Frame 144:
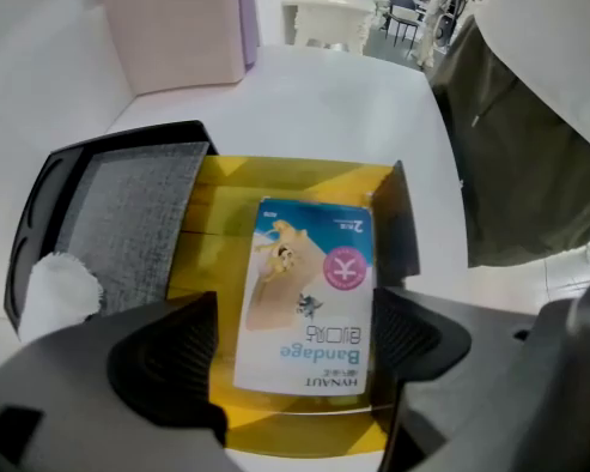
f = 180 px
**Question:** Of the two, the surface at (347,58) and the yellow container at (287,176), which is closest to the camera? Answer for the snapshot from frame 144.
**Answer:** the yellow container at (287,176)

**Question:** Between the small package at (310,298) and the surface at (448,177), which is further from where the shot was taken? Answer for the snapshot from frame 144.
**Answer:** the surface at (448,177)

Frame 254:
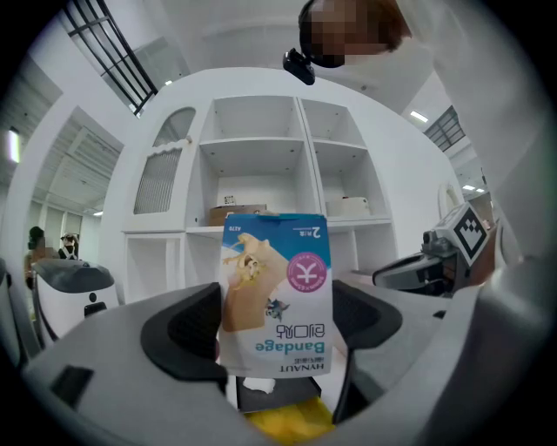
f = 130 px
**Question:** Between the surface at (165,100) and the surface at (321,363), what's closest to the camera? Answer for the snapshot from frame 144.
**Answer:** the surface at (321,363)

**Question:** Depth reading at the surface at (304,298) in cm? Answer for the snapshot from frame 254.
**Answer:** approx. 7.7 cm

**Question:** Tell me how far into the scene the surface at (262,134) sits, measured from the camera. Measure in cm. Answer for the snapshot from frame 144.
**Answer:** approx. 18.5 cm

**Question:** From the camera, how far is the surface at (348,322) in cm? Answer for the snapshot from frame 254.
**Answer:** approx. 6.1 cm

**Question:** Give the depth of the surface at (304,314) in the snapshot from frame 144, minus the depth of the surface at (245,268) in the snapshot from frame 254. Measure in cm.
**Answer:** 3.8 cm

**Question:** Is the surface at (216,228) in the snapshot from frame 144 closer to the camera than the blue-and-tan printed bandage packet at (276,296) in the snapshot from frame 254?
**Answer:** no

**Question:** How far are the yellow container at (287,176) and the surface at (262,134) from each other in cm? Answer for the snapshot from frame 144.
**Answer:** approx. 8.7 cm

